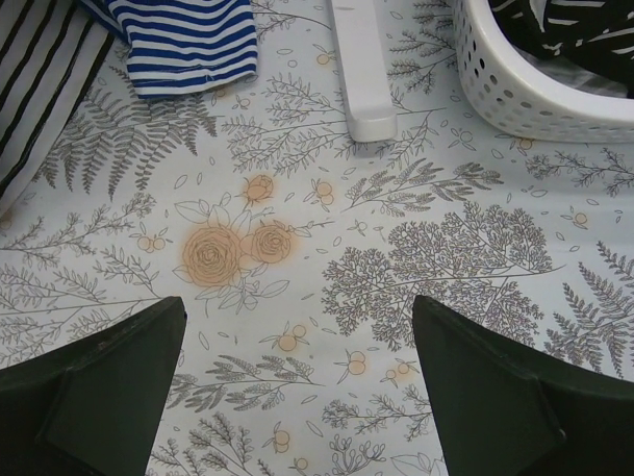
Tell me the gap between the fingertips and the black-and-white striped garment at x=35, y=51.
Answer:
300 millimetres.
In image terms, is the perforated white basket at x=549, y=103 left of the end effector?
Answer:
No.
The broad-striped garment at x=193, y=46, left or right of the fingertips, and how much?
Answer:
77 millimetres to the left.
